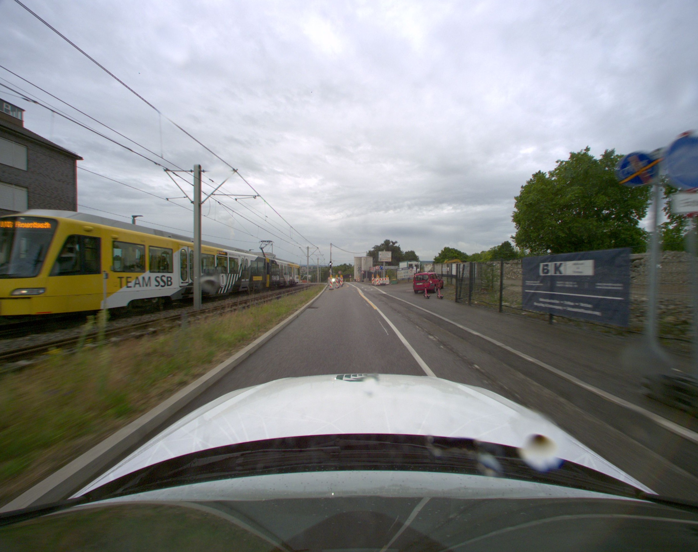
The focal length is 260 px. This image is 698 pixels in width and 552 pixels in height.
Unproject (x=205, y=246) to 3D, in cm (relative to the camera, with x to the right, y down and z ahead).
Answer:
(-893, -168, 1575)

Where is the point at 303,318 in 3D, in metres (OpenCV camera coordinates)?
(-1.89, 1.62, 9.77)

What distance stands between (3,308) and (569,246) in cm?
6902

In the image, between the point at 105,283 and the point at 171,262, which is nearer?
the point at 105,283

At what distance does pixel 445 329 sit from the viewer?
753 cm

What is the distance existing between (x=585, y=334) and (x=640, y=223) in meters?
61.8

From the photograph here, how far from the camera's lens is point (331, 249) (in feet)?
138

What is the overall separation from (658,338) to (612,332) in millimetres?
1590

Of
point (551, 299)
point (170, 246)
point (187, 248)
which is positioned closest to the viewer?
point (551, 299)

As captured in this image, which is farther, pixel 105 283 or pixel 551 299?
pixel 105 283

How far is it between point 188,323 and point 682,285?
27083mm

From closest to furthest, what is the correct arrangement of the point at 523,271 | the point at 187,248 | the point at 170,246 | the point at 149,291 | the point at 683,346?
1. the point at 683,346
2. the point at 523,271
3. the point at 149,291
4. the point at 170,246
5. the point at 187,248

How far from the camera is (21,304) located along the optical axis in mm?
7531

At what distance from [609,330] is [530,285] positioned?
7.68 ft

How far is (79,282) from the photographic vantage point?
8539 mm

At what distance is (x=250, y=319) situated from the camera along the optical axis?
24.9 ft

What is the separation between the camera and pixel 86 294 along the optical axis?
344 inches

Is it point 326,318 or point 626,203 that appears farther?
point 626,203

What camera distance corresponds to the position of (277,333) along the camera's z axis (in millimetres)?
7093

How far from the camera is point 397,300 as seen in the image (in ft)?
52.9

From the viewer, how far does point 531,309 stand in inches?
338

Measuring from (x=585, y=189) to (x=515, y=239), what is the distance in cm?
6331

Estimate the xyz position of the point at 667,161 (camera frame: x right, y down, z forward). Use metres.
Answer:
(3.46, -1.22, 2.88)
